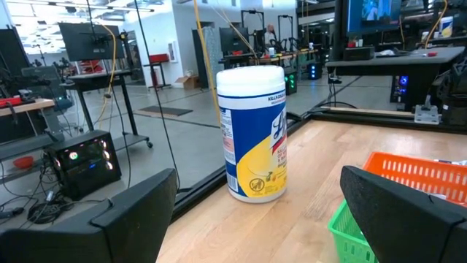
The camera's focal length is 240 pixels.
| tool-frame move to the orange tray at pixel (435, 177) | 29 centimetres to the right, 13 centimetres down, 22 centimetres forward |
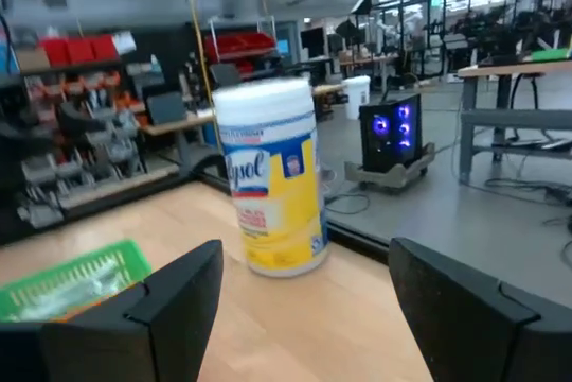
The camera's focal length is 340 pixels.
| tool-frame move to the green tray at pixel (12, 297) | 29 centimetres to the left, 18 centimetres down, 21 centimetres forward |
